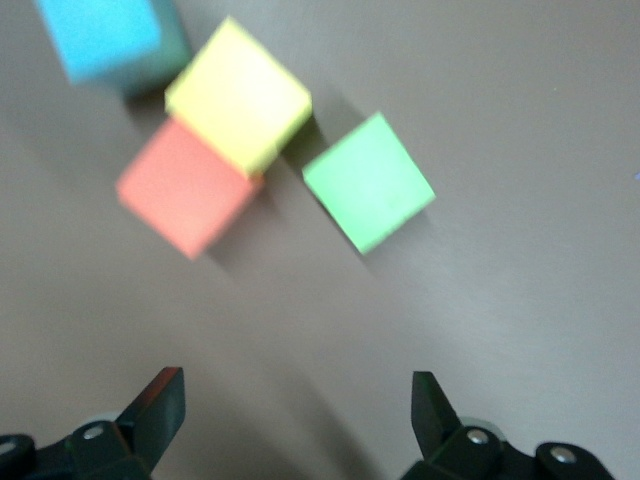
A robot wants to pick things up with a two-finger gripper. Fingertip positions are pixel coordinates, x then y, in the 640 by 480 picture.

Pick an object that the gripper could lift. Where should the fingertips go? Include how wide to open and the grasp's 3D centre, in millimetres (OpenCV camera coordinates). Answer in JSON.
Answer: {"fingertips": [[316, 217], [412, 146]], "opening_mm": 81, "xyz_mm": [28, -42, 266]}

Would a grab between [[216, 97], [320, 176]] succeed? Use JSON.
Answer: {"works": false, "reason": "finger_hits_object"}

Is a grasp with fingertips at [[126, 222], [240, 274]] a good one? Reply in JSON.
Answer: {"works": false, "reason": "slips"}

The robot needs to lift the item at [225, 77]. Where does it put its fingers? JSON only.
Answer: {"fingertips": [[165, 111], [276, 182]]}

